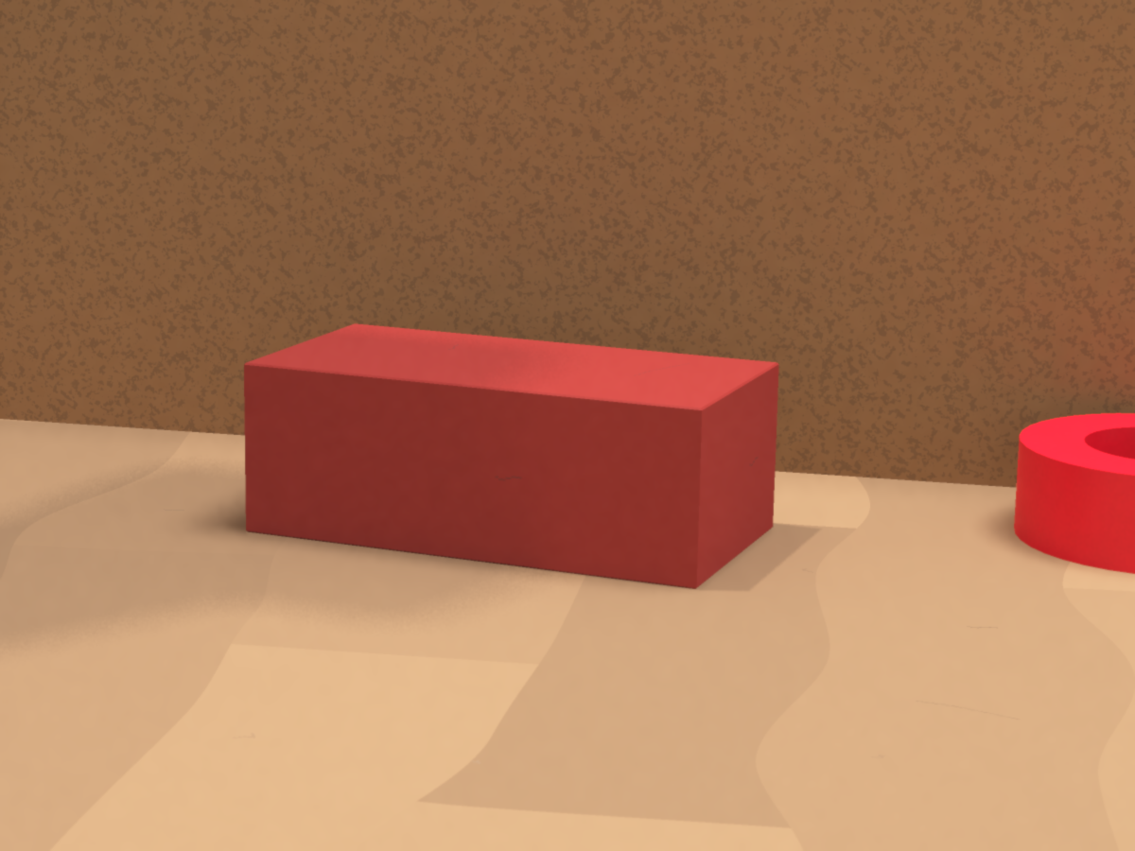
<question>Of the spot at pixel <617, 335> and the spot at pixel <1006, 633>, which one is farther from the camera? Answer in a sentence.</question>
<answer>The spot at pixel <617, 335> is further away.</answer>
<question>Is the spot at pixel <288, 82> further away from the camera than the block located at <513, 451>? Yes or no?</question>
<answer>yes</answer>
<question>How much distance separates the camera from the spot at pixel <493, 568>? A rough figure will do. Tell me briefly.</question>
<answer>Around 46 centimeters.</answer>
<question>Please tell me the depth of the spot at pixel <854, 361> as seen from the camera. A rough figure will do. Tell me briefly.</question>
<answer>Roughly 53 centimeters.</answer>
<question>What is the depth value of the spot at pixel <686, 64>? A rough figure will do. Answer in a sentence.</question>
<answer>It's about 52 centimeters away.</answer>
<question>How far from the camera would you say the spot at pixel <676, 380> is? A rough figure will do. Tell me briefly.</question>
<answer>46 centimeters, roughly.</answer>
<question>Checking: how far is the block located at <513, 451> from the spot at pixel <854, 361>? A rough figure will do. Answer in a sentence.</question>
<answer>That's roughly 10 centimeters.</answer>
